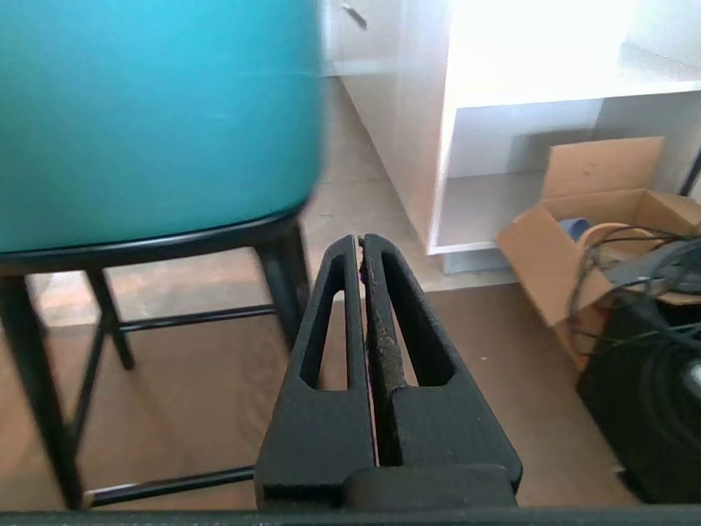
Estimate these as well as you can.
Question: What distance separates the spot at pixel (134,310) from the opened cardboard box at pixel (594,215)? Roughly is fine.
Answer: Roughly 108 centimeters

